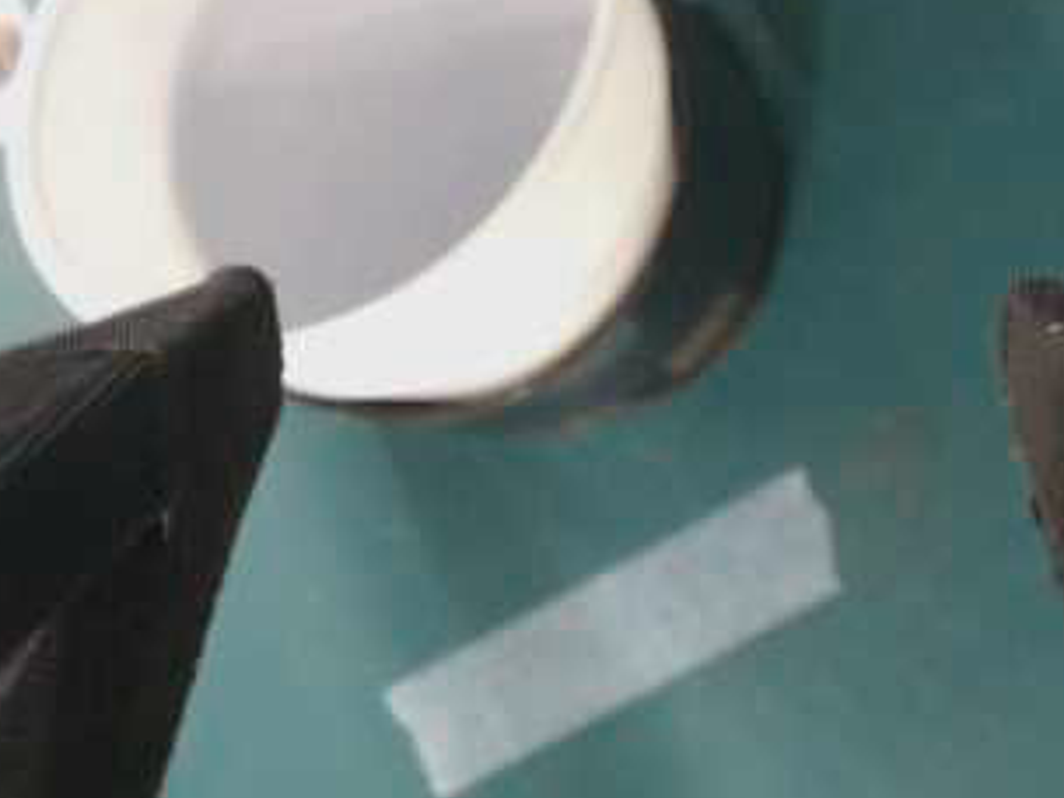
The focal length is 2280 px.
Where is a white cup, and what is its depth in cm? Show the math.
Position in the image: (348, 54)
Edges: (19, 77), (670, 77)
Size in the image = 670 - 19 = 651 px
Real size ~ 7.8 cm
Distance from the camera = focal length * real size / size in the image = 2280 * 7.8 / 651 = 27.3 cm
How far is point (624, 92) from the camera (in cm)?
25.3
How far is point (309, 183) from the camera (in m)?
0.280
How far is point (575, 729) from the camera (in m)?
0.334
